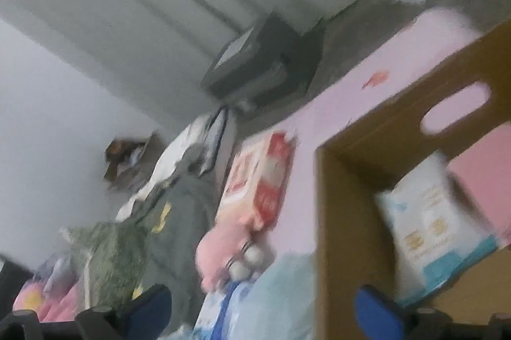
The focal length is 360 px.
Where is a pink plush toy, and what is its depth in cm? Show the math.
Position in the image: (226, 254)
Opposite edges: (196, 263), (254, 242)
Size in pixels = sqrt((254 - 196)^2 + (263 - 242)^2) = 62 px
Actual size ≈ 9.7 cm
Distance from the camera = focal length * actual size / size in pixels = 360 * 9.7 / 62 = 56.3 cm
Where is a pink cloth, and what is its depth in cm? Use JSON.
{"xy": [508, 178], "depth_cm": 26.9}
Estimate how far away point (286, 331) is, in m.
0.29
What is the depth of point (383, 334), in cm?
9.8
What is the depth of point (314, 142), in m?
0.62
